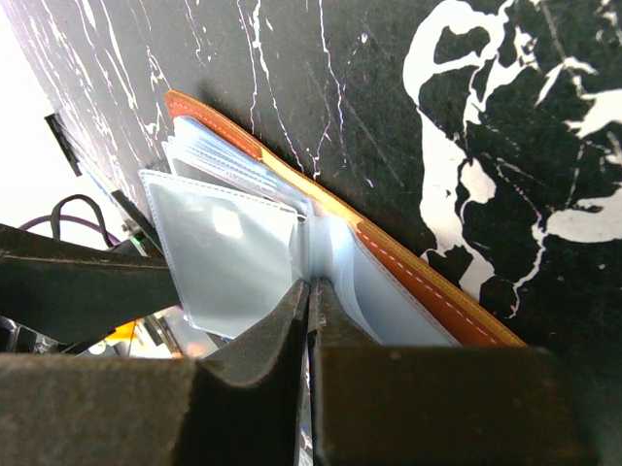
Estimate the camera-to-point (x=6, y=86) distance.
54.3 cm.
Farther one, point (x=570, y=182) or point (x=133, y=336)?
Point (x=133, y=336).
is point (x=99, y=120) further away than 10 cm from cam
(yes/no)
Yes.
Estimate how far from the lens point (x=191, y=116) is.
16.0 cm.
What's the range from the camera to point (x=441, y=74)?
7.3 cm.
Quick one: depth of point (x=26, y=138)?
58.9 cm.
